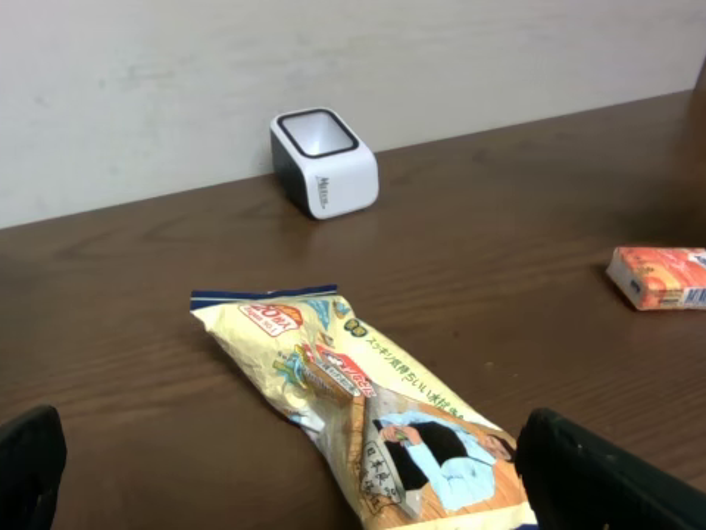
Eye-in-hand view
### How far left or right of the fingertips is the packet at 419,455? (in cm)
5.7 cm right

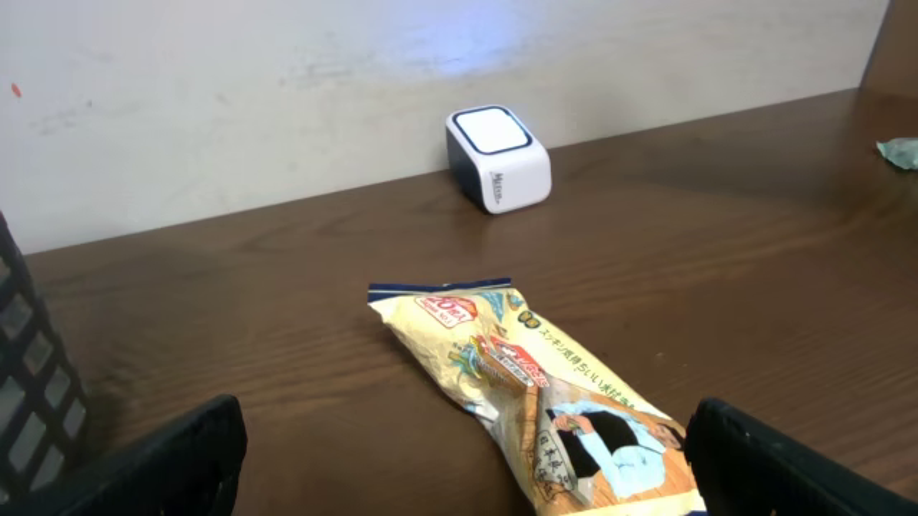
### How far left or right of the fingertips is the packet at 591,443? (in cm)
5.7 cm right

